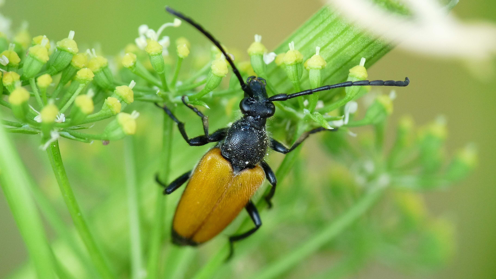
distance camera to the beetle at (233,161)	5 centimetres.
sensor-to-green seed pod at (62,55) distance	4 centimetres.
